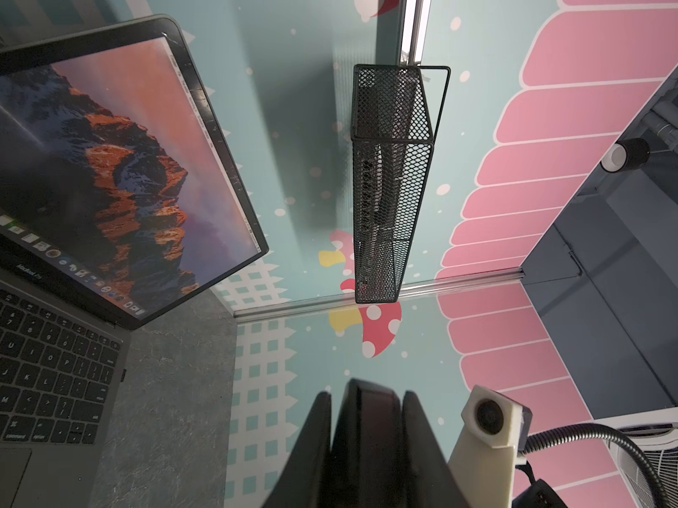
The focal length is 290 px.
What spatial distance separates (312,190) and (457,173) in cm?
30.7

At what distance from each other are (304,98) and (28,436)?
1.460 ft

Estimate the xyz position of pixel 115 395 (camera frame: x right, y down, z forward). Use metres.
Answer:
(-0.265, 0.159, 0.371)

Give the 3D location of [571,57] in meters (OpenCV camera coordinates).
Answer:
(0.373, -0.295, 0.417)

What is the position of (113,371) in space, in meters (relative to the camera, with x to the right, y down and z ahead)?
(-0.270, 0.132, 0.373)

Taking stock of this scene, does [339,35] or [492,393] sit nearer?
[492,393]

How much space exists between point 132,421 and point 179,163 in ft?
1.094

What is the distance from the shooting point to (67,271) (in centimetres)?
30.3

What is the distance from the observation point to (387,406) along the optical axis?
2.90 inches

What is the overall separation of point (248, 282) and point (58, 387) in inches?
19.25

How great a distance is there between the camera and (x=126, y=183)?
10.93 inches

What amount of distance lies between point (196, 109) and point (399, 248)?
293 millimetres

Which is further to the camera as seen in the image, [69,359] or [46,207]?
[69,359]

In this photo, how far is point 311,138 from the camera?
0.472 meters

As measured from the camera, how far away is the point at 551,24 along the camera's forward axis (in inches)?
14.85

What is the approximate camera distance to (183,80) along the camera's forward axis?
246 millimetres

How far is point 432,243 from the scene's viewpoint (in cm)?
77.4

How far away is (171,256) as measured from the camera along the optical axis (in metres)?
0.363

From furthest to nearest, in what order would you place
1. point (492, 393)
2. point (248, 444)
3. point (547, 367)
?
point (547, 367) → point (248, 444) → point (492, 393)

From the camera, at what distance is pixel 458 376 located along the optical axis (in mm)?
788

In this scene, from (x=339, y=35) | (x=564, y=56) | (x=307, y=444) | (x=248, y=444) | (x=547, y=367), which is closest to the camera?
(x=307, y=444)

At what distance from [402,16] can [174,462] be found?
0.683 m
